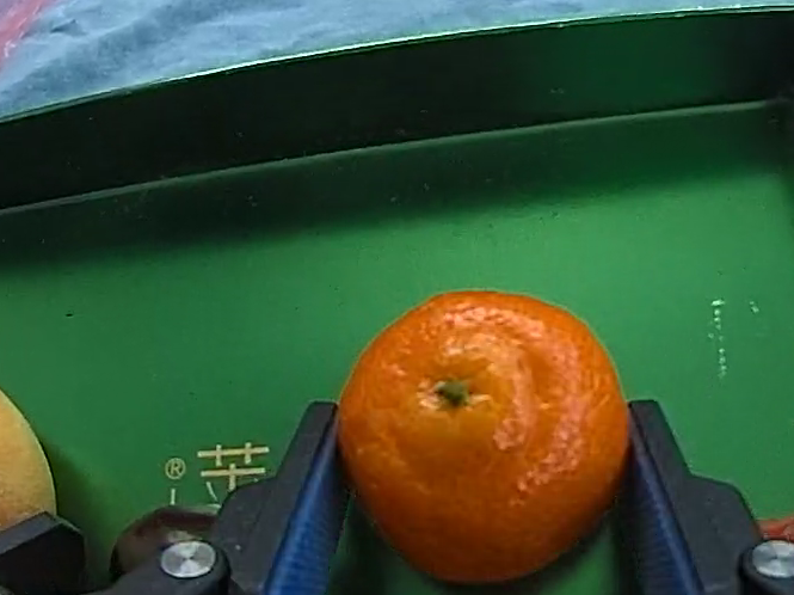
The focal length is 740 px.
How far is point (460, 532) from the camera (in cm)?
9.4
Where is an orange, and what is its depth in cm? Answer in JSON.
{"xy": [479, 416], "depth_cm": 9.4}
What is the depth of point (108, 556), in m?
0.122
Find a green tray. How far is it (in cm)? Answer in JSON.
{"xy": [174, 264], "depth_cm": 16.5}
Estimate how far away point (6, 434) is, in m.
0.115
